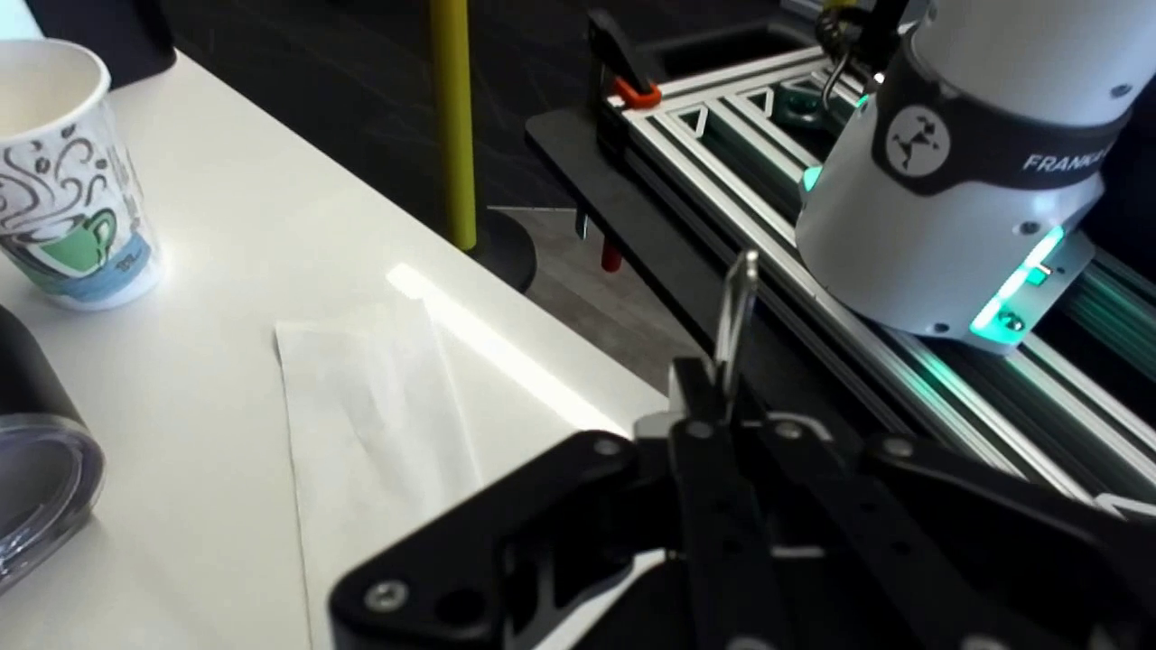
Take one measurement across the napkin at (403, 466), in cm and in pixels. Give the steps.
Physical size: about 8.3 cm
Opposite edges: (295, 479), (474, 458)
Size in the image = sqrt((474 - 295)^2 + (479 - 458)^2) = 180 px
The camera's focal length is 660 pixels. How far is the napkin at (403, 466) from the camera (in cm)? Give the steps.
Depth = focal length * physical size / size in the image = 660 * 8.3 / 180 = 30.4 cm
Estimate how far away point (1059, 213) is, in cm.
36.5
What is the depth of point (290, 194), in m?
0.440
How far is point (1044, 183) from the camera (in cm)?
34.4
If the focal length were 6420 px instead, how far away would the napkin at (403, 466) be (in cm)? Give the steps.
Depth = focal length * physical size / size in the image = 6420 * 8.3 / 180 = 296.0 cm
